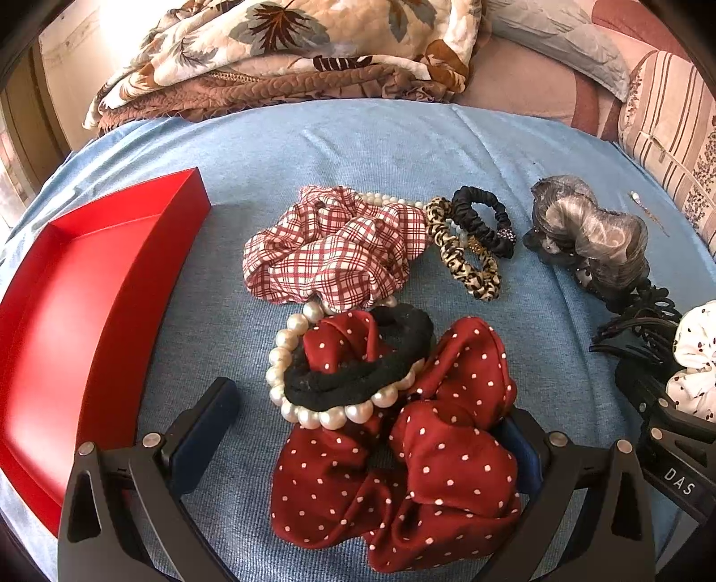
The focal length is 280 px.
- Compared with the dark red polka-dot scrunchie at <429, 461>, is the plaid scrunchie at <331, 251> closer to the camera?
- no
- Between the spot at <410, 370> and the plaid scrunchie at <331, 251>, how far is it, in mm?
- about 56 mm
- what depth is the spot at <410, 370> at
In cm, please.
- about 9.1 cm
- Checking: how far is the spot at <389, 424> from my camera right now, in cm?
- about 9.1 cm
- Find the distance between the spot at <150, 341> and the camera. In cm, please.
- about 11.2 cm
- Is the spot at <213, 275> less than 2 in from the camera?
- no
